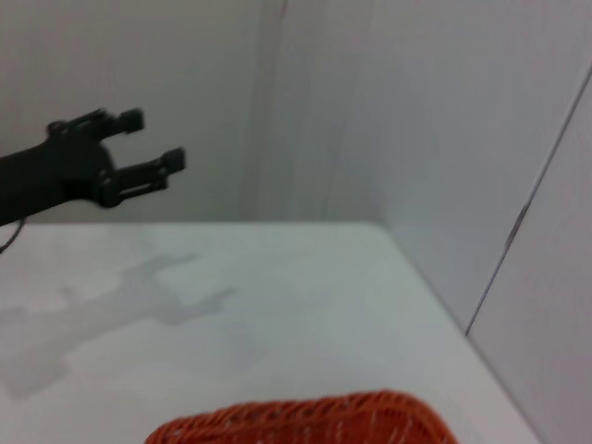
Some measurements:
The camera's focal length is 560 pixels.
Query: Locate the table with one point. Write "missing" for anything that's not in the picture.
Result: (x=277, y=296)
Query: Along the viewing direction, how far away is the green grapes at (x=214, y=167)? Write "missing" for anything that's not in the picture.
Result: missing
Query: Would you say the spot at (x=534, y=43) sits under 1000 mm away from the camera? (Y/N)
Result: Y
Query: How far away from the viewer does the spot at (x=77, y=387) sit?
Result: 507 mm
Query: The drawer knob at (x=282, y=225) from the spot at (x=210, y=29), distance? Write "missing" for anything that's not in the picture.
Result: missing
